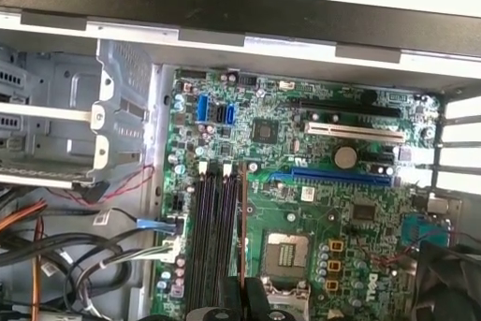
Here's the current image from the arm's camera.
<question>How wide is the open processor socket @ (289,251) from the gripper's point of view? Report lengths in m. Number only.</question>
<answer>0.040</answer>
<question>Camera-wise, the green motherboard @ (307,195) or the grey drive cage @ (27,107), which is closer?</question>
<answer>grey drive cage</answer>
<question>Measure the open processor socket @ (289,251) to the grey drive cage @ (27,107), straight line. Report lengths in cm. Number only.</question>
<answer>24.8</answer>
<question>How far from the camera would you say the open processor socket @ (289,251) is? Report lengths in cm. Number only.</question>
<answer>34.3</answer>
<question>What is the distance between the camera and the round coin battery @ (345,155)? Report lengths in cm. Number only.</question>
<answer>33.1</answer>
